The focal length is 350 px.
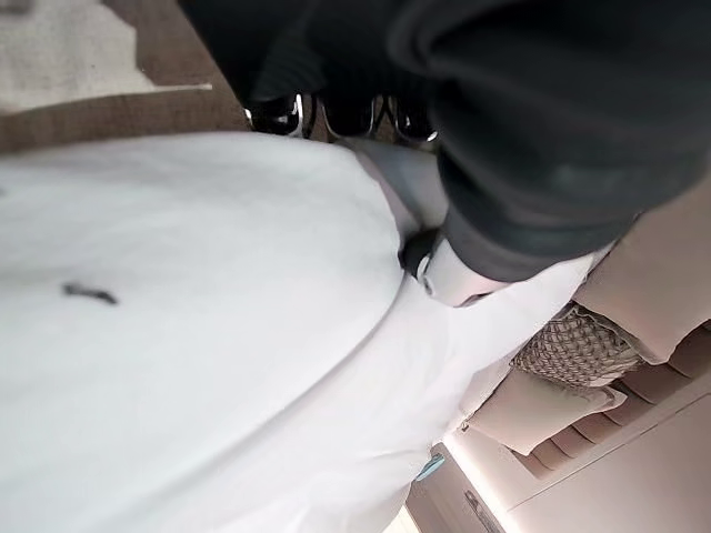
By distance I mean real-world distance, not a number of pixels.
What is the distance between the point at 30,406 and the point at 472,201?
15.2 cm

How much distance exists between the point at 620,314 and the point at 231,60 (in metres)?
1.034

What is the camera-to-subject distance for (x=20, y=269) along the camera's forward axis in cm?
13.2

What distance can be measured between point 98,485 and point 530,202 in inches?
6.47

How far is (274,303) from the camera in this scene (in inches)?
6.57

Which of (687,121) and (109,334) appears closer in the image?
(687,121)

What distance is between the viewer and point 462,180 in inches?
4.01

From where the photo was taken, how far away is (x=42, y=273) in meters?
0.125

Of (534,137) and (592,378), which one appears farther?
(592,378)

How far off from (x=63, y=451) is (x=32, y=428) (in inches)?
0.48

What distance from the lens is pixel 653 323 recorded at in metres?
0.888

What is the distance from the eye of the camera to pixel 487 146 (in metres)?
0.082

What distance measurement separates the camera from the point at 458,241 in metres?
0.131

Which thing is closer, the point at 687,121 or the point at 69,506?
the point at 687,121

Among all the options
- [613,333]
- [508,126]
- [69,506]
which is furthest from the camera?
[613,333]

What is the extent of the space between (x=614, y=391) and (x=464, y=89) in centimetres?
130.9

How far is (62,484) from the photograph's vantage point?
11.4 centimetres

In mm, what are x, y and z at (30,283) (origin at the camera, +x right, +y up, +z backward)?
(-125, 1, -130)

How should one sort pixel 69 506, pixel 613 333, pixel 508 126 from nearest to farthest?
pixel 508 126 → pixel 69 506 → pixel 613 333

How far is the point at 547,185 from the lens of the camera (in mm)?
81

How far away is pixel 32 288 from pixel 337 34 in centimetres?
14.1

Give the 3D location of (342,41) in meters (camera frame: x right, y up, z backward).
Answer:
(-0.006, 0.076, -0.108)

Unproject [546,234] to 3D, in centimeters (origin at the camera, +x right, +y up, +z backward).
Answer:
(5.3, 1.5, -10.2)
